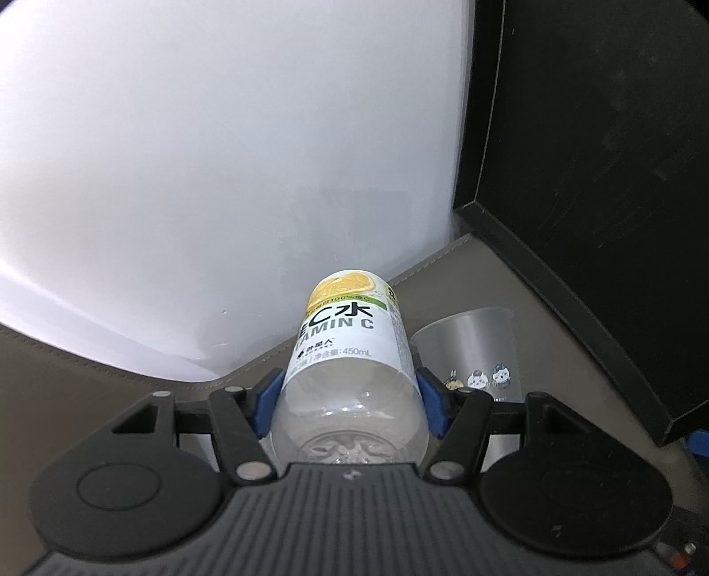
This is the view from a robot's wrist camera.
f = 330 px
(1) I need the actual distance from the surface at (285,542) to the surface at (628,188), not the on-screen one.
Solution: 28.9 centimeters
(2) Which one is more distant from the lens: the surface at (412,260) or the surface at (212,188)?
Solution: the surface at (412,260)
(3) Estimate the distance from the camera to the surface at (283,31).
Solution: 14.4 centimeters
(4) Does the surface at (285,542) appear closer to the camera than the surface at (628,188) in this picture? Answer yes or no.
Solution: yes
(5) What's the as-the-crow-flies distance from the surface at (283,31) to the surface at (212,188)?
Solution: 12.2 centimeters
